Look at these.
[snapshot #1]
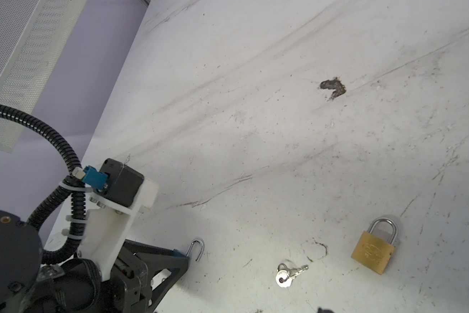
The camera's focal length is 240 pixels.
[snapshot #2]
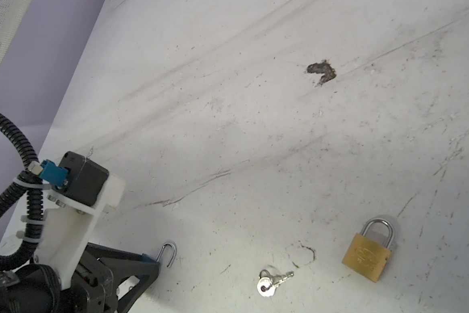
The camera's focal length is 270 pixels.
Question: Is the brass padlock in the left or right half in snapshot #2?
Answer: Right.

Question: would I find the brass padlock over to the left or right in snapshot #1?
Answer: Right.

